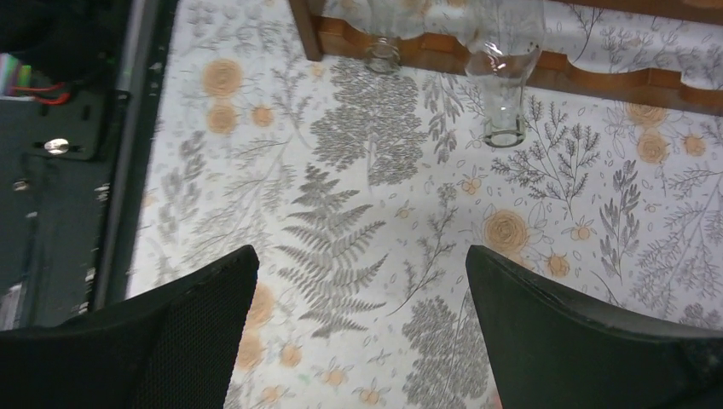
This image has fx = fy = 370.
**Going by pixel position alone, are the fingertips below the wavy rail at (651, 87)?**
yes

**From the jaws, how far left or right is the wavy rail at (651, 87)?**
right 9.7 inches

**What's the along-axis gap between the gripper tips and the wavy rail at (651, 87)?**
7.8 inches

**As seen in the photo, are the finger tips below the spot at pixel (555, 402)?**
no

